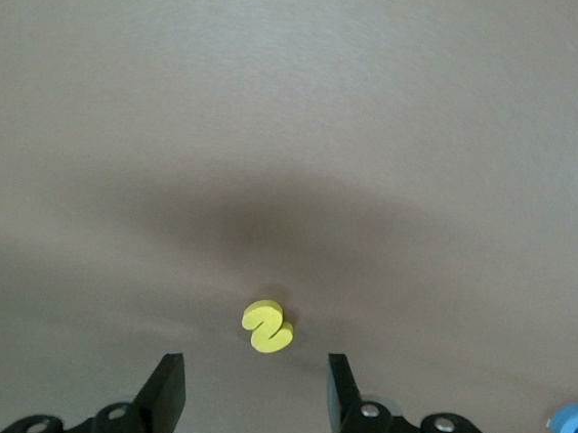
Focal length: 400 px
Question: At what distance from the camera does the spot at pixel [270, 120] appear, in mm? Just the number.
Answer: 172

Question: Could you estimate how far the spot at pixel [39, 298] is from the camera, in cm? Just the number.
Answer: 18.8

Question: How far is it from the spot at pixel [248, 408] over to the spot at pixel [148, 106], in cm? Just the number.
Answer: 15.9

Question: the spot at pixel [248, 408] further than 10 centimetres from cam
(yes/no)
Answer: Yes

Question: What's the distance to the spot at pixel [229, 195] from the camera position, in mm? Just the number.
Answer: 179

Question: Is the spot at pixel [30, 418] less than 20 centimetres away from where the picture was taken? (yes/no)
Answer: Yes

